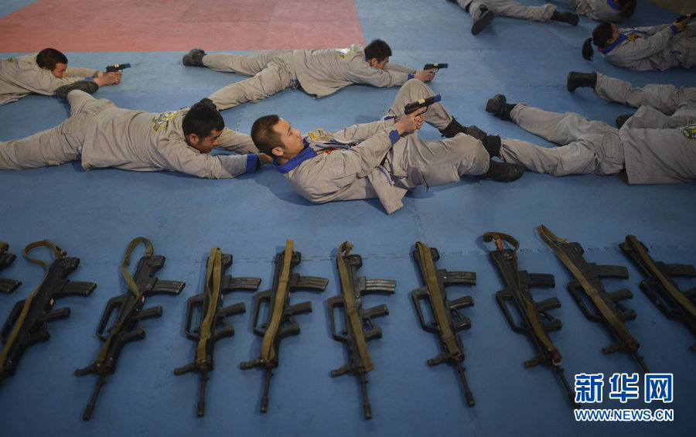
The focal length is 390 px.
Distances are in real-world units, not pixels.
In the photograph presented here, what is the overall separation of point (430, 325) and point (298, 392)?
109cm

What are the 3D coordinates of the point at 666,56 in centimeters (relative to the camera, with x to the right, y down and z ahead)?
(548, -278, 666)

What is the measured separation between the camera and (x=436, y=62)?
7.23 metres

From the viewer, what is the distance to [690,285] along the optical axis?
10.9ft

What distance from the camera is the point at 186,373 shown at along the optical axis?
279cm

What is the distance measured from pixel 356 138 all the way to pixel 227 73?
366cm

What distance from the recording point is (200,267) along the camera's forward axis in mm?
3539

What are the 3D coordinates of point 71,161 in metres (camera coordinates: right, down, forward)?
(-3.47, -0.72, 4.84)

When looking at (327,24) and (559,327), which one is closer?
(559,327)

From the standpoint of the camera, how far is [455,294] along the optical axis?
3.26 m

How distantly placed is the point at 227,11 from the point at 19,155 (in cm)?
681

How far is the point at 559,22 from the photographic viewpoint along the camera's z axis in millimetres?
8875

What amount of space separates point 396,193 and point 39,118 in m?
5.48

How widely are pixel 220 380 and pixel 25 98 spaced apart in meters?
6.32

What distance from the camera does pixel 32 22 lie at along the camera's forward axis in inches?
352

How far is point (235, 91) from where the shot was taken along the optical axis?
5758 mm

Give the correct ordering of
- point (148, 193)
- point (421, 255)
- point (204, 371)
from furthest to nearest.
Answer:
point (148, 193) → point (421, 255) → point (204, 371)

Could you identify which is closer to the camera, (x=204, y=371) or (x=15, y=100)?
(x=204, y=371)

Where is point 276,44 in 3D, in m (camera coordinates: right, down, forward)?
(-1.46, -3.56, 7.91)

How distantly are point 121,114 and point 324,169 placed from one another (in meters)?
2.80

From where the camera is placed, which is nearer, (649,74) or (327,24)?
(649,74)

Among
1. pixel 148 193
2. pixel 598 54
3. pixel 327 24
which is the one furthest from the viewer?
pixel 327 24

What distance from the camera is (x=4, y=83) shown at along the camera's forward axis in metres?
6.02
